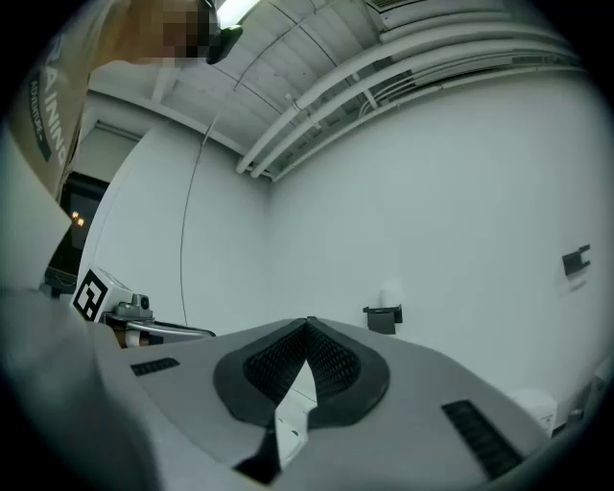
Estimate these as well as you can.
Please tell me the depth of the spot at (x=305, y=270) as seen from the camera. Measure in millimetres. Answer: It's about 1076 millimetres away.
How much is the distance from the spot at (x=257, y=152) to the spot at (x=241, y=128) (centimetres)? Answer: Roughly 44.4 centimetres in a straight line.
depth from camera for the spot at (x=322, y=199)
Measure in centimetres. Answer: Looks like 114.2 centimetres.
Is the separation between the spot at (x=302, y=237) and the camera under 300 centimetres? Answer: yep
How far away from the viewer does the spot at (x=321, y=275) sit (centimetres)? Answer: Around 97.2 centimetres.
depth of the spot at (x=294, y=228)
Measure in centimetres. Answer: Estimated at 128.0 centimetres.
